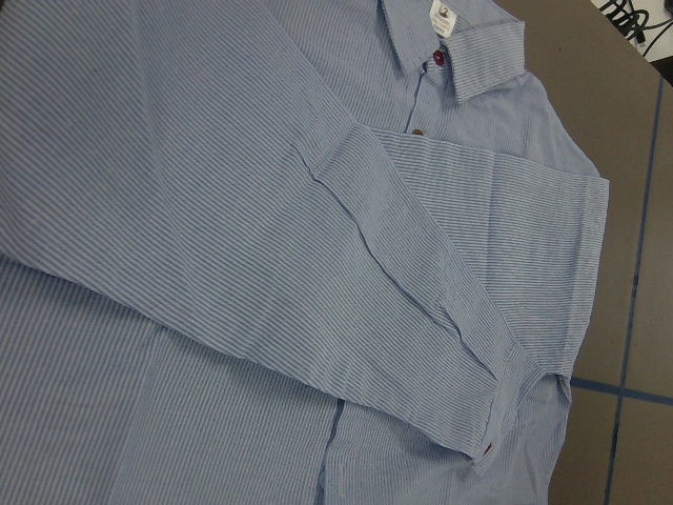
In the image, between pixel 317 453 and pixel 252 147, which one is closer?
pixel 252 147

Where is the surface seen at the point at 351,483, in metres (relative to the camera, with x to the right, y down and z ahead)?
(0.010, 0.160, 0.343)

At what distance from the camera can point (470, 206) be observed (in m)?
0.417

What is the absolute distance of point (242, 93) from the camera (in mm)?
300

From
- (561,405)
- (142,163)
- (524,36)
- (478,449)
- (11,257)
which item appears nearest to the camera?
(11,257)

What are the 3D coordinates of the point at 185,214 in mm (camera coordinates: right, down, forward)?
(-86, -24, 279)

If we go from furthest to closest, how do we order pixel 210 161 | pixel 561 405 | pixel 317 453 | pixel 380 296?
pixel 561 405, pixel 380 296, pixel 317 453, pixel 210 161

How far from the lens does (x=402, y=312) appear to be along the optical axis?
371 mm

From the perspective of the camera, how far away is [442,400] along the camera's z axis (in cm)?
38.9

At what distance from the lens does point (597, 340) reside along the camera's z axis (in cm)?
54.1

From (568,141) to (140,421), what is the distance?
46.9 cm

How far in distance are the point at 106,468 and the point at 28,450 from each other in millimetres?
39

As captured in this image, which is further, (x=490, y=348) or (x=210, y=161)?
(x=490, y=348)

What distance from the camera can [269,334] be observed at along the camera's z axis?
0.306 m

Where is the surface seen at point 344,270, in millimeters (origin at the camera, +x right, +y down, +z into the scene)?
(5, 11, 340)

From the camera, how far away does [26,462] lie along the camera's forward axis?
0.235m

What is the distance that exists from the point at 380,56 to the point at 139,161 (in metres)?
0.194

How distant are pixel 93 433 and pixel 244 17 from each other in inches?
9.95

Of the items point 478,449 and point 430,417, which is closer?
point 430,417

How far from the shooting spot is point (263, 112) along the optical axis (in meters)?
0.308

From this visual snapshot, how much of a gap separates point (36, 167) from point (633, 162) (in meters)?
0.616

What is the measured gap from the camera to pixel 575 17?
1.686 ft

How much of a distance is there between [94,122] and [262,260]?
0.119 metres
